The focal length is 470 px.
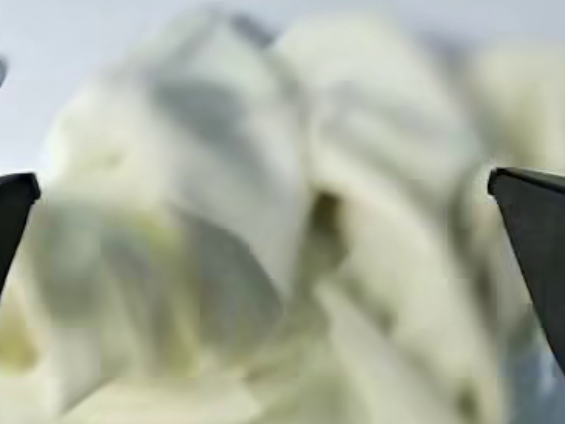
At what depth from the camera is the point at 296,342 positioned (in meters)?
0.131

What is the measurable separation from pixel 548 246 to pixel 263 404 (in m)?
0.098

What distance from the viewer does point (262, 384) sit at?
5.72 inches

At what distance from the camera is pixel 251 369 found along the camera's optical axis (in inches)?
5.88

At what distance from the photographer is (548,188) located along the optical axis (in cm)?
7.8

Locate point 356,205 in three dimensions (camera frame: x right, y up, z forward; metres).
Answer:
(0.020, 0.002, 0.125)

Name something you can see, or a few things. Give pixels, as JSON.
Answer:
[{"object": "T-shirt", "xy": [270, 249]}]

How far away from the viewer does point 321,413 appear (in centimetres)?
13.7

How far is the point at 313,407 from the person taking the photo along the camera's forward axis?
13.6 centimetres

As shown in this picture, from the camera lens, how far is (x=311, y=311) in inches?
4.90

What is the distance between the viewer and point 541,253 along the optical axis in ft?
0.264

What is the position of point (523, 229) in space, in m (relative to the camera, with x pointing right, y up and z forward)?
(0.045, -0.003, 0.086)
